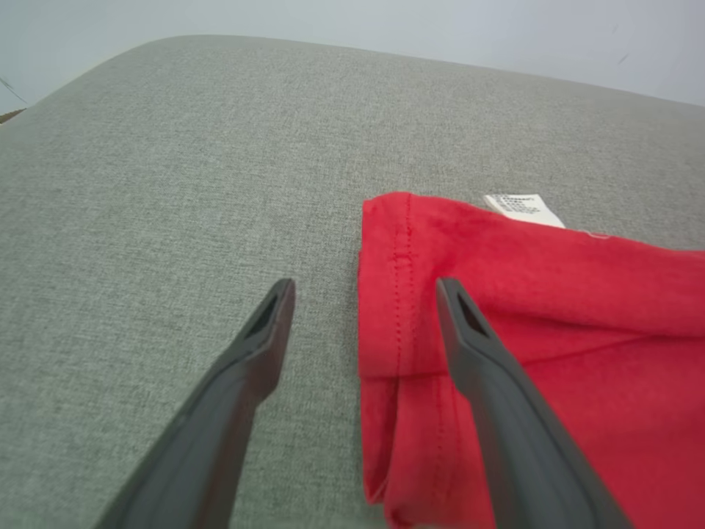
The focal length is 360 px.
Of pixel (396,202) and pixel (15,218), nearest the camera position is pixel (396,202).
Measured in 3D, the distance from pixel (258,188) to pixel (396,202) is 0.085 m.
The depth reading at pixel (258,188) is 0.183 m.
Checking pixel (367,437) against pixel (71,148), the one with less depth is pixel (367,437).
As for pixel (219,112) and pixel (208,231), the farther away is pixel (219,112).
